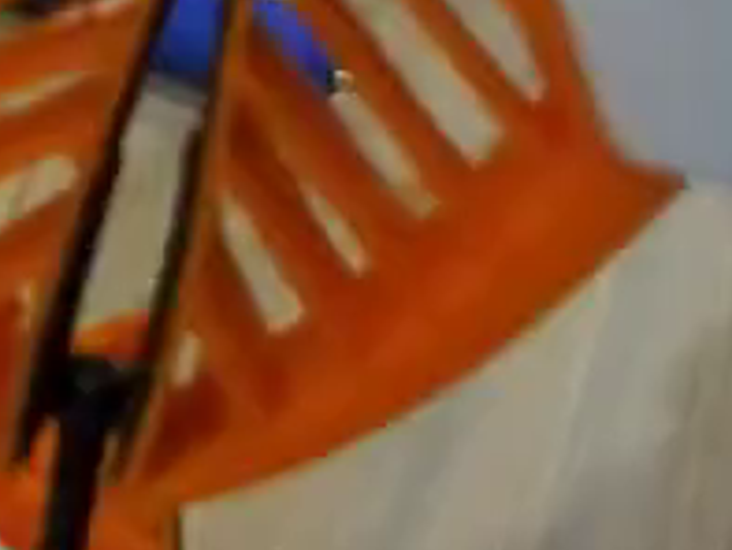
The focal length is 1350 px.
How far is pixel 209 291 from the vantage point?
136 millimetres

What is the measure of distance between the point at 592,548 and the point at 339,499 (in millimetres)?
75

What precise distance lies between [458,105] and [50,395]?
50.6cm

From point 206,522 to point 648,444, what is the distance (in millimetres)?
155

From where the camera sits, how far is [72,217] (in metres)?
0.13

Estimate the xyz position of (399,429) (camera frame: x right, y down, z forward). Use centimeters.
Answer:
(1.0, 5.0, 44.1)

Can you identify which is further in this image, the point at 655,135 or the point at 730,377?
the point at 730,377

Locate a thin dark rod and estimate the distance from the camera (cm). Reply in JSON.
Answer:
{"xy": [68, 529], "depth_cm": 14.9}

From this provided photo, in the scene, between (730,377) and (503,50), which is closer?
(730,377)

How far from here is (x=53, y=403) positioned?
14.6 cm

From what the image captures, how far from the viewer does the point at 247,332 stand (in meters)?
0.14

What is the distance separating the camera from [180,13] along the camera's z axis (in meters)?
0.59

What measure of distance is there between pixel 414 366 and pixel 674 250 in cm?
44.5

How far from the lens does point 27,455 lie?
146 millimetres

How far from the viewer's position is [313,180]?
5.21 inches

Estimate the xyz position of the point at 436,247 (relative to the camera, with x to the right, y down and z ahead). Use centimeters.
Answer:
(0.6, -0.3, 13.1)

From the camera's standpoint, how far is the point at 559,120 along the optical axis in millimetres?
123
